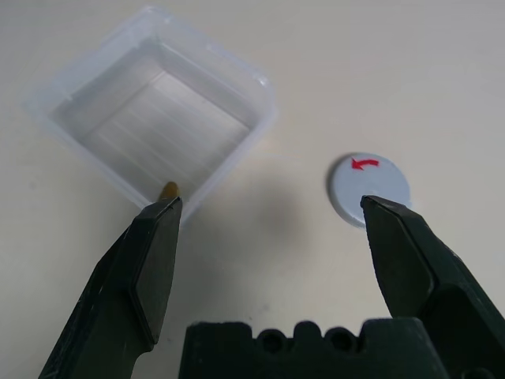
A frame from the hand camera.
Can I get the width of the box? 4.2 inches
